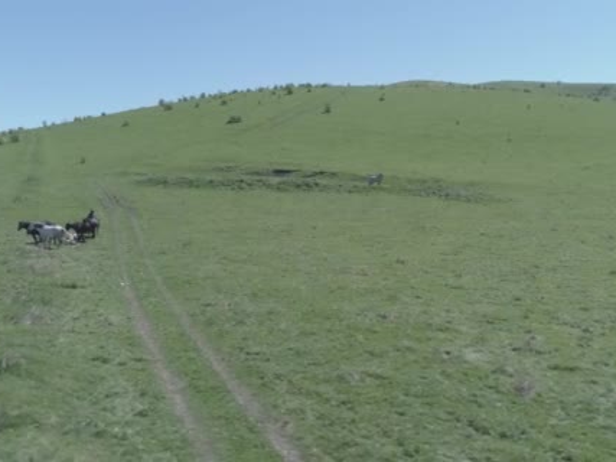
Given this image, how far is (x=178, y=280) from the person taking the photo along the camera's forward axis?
2778 centimetres

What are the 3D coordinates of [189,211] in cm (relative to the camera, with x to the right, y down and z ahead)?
(-749, -123, 4431)

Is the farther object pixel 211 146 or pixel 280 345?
pixel 211 146

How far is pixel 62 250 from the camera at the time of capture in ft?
110

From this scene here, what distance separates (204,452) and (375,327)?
8.91 metres

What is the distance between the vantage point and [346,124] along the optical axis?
72.1m

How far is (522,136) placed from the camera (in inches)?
2638

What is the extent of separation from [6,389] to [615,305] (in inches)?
755

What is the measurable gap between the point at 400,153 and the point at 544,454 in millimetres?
48238

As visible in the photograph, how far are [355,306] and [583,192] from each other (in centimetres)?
2949

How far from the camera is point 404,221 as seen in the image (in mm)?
40772

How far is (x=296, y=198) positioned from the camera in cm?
4838

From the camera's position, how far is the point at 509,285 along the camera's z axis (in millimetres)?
27030

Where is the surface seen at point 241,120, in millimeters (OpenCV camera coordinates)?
(-7269, -12072, 76779)

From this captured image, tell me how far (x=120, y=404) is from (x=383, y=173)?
1522 inches

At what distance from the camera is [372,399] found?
16.9 metres

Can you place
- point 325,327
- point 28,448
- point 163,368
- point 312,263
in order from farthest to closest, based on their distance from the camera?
point 312,263
point 325,327
point 163,368
point 28,448

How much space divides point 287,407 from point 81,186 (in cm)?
4105

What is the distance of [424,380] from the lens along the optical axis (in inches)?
704

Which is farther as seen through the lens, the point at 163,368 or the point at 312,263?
the point at 312,263

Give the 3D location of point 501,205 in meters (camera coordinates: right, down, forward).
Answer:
(12.18, -1.59, 44.90)

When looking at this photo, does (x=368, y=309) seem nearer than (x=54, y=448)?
No

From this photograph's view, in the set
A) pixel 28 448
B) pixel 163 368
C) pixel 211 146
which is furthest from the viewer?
pixel 211 146
